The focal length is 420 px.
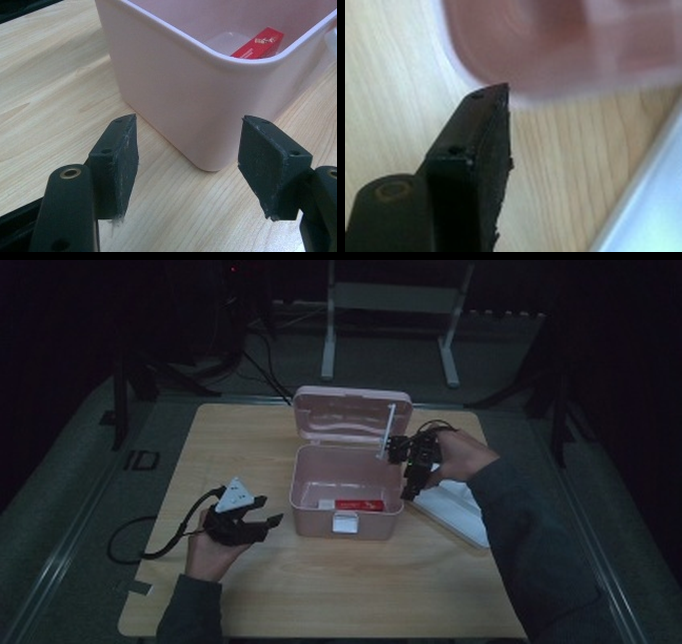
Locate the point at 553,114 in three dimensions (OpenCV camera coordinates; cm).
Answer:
(2.6, -0.8, 26.5)

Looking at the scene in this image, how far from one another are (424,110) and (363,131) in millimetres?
43

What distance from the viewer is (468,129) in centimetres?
8.2

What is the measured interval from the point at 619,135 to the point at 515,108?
0.226 feet

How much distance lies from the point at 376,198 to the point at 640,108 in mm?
216

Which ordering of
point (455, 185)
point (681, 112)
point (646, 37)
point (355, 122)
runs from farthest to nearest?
1. point (355, 122)
2. point (681, 112)
3. point (646, 37)
4. point (455, 185)

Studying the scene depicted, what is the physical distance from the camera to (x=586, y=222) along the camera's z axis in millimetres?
289

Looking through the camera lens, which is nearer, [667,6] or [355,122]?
[667,6]

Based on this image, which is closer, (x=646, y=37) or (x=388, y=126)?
(x=646, y=37)

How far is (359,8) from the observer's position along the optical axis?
0.256 metres

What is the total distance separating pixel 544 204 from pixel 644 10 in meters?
0.143

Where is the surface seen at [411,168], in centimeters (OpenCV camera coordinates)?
(-6.6, 2.7, 28.7)

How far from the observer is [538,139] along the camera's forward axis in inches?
10.70

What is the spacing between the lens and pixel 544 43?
0.239m

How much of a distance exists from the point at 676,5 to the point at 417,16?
0.155 m

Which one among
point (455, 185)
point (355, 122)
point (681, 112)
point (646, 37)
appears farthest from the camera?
point (355, 122)

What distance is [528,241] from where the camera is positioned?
0.298m

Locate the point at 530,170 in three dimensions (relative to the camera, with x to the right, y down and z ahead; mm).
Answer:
(12, 29, 280)

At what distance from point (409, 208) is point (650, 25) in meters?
0.202

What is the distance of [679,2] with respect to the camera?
23.3 centimetres

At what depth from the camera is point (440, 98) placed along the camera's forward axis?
0.886 ft

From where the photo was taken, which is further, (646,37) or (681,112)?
(681,112)

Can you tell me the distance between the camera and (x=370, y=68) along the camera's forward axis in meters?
0.268
